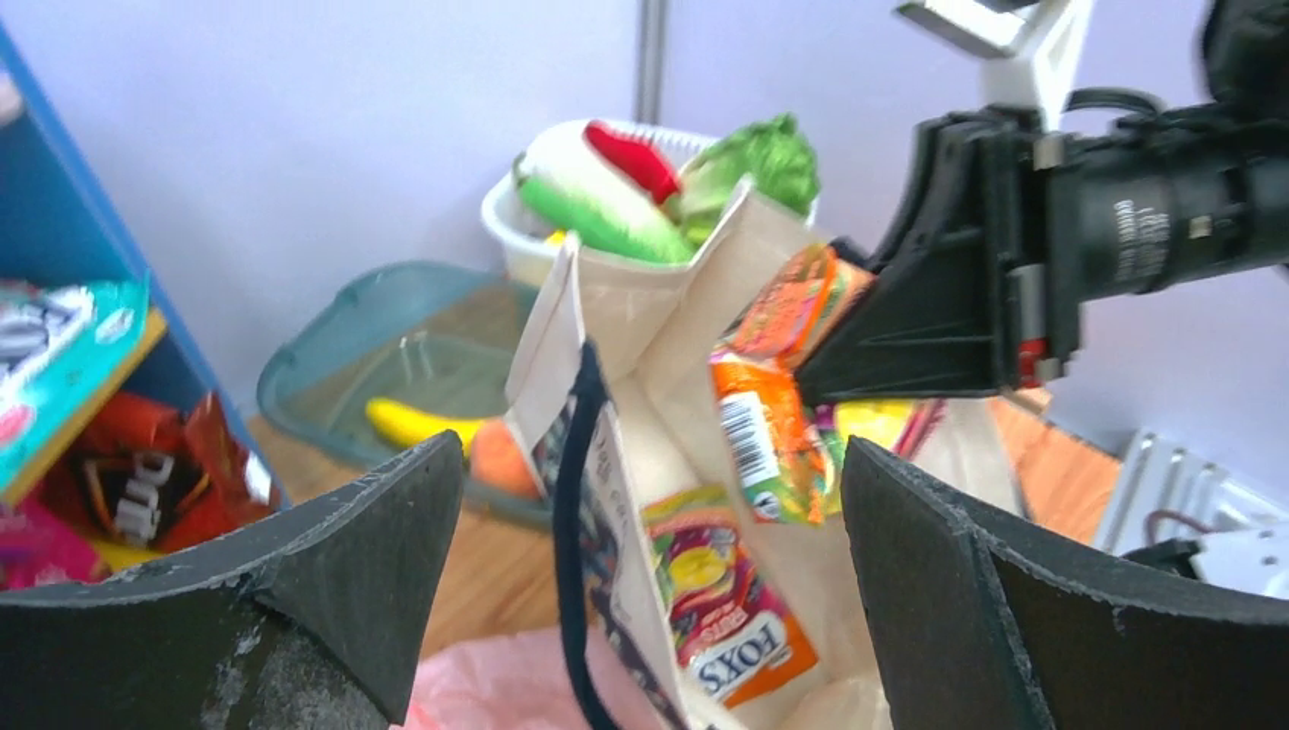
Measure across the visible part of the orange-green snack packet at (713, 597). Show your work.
Actual size: about 16.0 cm
Endpoints: (659, 502), (767, 692)
Size in pixels = sqrt((767 - 659)^2 + (692 - 502)^2) = 219 px
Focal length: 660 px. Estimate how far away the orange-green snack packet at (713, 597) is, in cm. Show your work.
Depth = focal length * actual size / size in pixels = 660 * 16.0 / 219 = 48.2 cm
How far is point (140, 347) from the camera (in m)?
0.356
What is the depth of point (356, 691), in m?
0.096
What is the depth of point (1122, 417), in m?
0.736
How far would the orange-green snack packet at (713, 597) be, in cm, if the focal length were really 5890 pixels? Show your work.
Depth = focal length * actual size / size in pixels = 5890 * 16.0 / 219 = 430.3 cm
